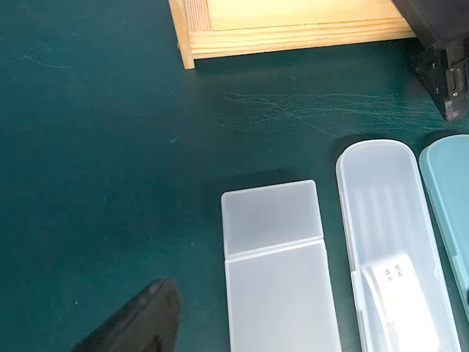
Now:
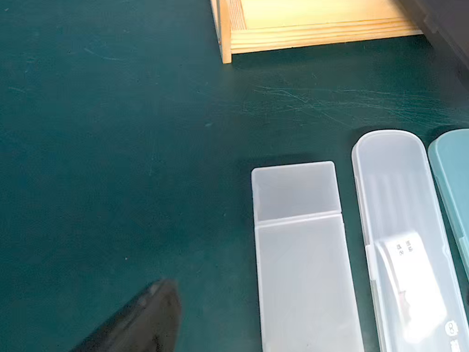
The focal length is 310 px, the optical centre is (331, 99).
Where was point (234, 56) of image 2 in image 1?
[198, 62]
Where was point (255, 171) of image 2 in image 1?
[226, 195]
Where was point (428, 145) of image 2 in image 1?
[419, 153]
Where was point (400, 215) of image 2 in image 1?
[389, 236]
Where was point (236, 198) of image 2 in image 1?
[204, 224]
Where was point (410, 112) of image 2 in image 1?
[400, 116]
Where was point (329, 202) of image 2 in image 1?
[310, 227]
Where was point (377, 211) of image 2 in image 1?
[363, 232]
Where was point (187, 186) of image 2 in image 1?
[147, 214]
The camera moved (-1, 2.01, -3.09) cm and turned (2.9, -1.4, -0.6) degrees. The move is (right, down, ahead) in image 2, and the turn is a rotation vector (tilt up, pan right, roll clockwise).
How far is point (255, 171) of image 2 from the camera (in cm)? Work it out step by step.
Match in image 1: (226, 195)
Lens distortion: small, but non-square pixels can throw off triangulation
Estimated depth ~ 25.3 cm
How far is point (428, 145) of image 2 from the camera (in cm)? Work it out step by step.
Match in image 1: (419, 153)
Lens distortion: small
Corrected for the turn = (419, 153) rotated by (-2.9, 1.4, 0.6) degrees = (428, 171)
Parallax in y = 171 - 145 = 26 px
Pixels from centre = 171 - 99 = 72 px
Depth = (focal length * move down - pixels from centre * move ahead) / parallax = (310 * 2.01 - 72 * (-3.09)) / 26 = (623.1 - (-222.48)) / 26 = 845.58 / 26 = 32.5 cm
